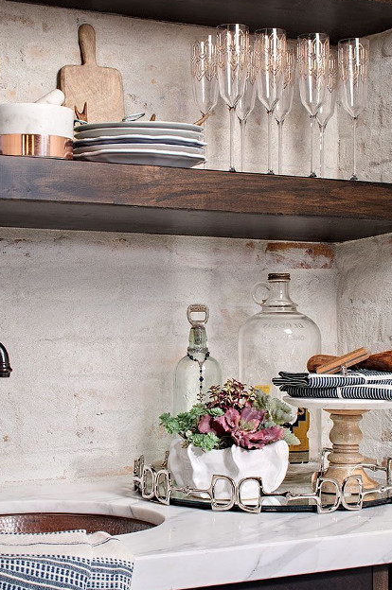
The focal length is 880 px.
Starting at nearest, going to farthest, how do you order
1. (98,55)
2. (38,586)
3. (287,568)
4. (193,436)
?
1. (38,586)
2. (287,568)
3. (193,436)
4. (98,55)

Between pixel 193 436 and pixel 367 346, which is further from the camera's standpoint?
pixel 367 346

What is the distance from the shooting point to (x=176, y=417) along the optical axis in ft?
5.49

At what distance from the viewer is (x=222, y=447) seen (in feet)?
5.22

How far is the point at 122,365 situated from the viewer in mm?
1901

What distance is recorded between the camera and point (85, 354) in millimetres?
1863

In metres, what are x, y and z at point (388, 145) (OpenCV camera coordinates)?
(0.43, -0.34, 2.02)

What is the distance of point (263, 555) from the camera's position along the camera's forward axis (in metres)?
1.30

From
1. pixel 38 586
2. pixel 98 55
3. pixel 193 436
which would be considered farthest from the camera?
pixel 98 55

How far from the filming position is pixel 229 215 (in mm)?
1682

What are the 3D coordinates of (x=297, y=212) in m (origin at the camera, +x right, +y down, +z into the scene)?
(0.19, -0.16, 1.69)

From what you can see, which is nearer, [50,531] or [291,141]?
[50,531]

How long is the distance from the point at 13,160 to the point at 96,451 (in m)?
0.70

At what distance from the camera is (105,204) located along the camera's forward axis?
1517 mm

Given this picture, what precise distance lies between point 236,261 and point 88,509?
0.69m

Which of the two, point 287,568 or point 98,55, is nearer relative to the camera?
point 287,568

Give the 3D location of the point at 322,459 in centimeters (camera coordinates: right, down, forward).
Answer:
(24, 32, 170)

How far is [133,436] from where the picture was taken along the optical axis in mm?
1905

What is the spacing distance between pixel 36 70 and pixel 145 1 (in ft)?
0.86

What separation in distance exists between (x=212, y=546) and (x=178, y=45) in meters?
1.15

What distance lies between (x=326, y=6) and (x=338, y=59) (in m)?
0.13

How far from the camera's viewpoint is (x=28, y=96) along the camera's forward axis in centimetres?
182

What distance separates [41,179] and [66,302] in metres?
0.43
